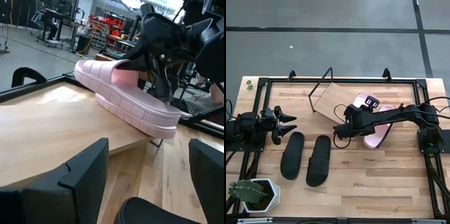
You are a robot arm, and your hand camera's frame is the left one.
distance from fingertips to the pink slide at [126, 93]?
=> It's 31.1 cm.
